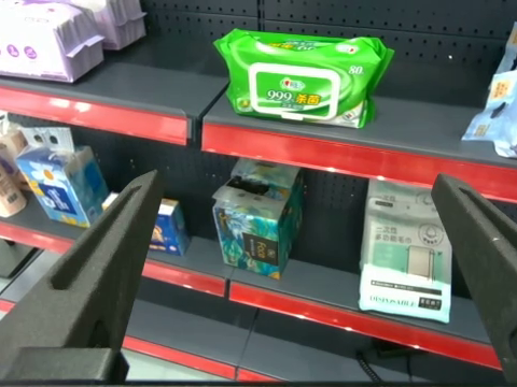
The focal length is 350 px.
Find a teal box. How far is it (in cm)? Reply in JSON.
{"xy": [64, 176], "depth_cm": 72.6}
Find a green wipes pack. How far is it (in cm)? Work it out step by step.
Location: (306, 79)
Opposite edges: (230, 74), (377, 83)
Apparent span = √((377 − 230)² + (83 − 74)²) = 147 px
Actual span ≈ 18.6 cm
Distance from the camera = focal length × actual span ÷ apparent span = 350 × 18.6 ÷ 147 = 44.3 cm
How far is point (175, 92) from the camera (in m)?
0.538
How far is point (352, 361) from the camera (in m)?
0.975
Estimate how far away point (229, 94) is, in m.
0.482
